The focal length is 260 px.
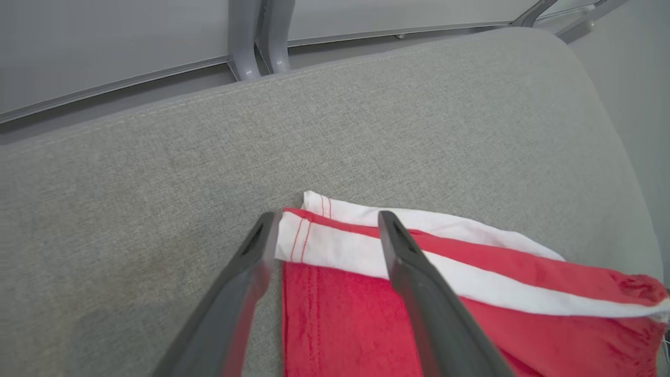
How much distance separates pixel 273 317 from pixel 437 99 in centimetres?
24.6

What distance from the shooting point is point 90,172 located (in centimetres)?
14.0

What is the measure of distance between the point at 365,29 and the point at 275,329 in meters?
0.627

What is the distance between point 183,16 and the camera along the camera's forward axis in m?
0.341

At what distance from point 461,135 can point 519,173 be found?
9.0cm

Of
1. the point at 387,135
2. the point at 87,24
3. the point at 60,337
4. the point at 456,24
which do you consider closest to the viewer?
the point at 60,337

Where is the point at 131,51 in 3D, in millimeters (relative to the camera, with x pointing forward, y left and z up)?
(352, 286, 185)

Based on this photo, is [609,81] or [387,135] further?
[609,81]

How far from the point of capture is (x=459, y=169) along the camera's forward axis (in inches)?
9.93

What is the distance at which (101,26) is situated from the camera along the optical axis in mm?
296

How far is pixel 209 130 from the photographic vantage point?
0.542 ft

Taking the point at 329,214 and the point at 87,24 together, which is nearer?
the point at 329,214

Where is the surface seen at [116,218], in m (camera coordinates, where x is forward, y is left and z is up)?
(0.141, 0.122, -0.020)

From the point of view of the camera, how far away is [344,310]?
164 mm

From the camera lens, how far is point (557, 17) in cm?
81.5

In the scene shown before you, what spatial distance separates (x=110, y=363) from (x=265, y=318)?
80 mm

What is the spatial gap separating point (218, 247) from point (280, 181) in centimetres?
5.8

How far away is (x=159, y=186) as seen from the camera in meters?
0.153

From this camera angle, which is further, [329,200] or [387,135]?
[387,135]

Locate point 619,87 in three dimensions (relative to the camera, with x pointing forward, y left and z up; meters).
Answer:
(0.735, -0.871, 0.290)

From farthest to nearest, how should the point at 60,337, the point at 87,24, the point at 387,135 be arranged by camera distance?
the point at 87,24
the point at 387,135
the point at 60,337

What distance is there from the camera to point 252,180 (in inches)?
6.85
